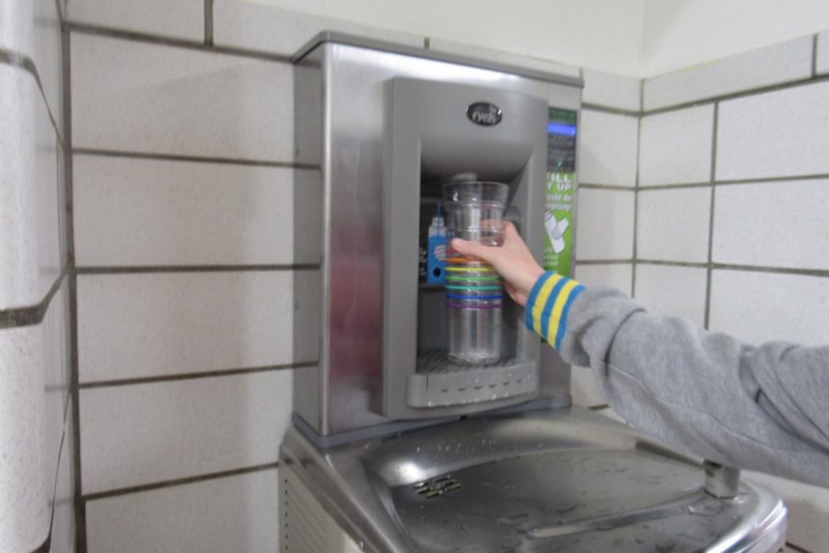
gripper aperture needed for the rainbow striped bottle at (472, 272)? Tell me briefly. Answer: roughly 2.4 inches
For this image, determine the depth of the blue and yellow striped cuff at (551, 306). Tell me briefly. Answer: I'd say 33.4 inches.
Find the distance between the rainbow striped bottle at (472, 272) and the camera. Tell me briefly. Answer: 35.4 inches or so.
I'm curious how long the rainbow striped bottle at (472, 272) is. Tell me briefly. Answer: 8.9 inches, roughly.
